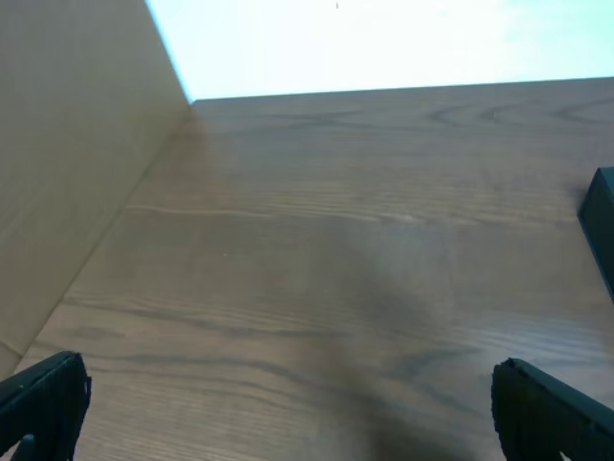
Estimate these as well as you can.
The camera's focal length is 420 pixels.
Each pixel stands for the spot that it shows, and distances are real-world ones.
How far do you reckon the point at (187,96) is from the point at (325,200)?
=> Approximately 47.8 cm.
How far do you reckon the point at (225,369) is from the point at (238,278)?
=> Approximately 13.3 cm.
How far do you reckon the point at (65,109) is from the point at (540,68)?
=> Approximately 78.5 cm.
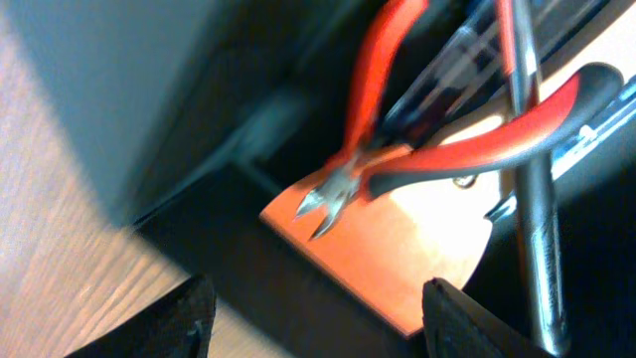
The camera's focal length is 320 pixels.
How far do you reckon the point at (119,115) is from the point at (505,121)?
=> Approximately 11.9 cm.
How far do you reckon the point at (300,47) is from the point at (56,202)?
=> Approximately 21.1 cm.
How far do you reckon the point at (5,269) is from the point at (139,210)?
=> Approximately 26.6 cm.
